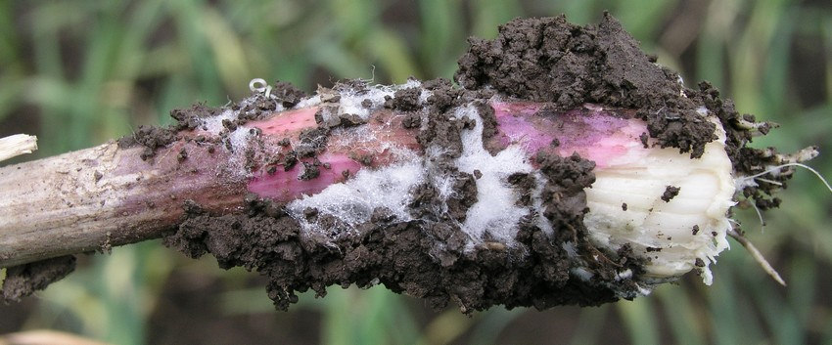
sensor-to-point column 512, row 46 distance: 138 mm
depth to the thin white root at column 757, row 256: 142 mm
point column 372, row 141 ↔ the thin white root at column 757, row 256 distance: 57 mm
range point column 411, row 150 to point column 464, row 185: 9 mm
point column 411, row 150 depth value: 130 mm
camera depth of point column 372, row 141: 131 mm
